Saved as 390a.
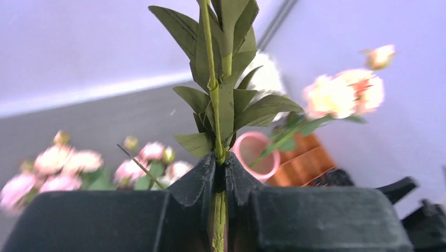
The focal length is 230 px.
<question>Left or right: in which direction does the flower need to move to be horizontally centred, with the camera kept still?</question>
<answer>Right.</answer>
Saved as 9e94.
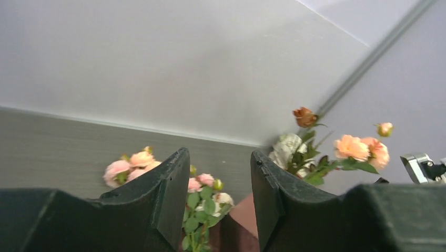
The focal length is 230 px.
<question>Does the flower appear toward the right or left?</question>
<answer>Right.</answer>
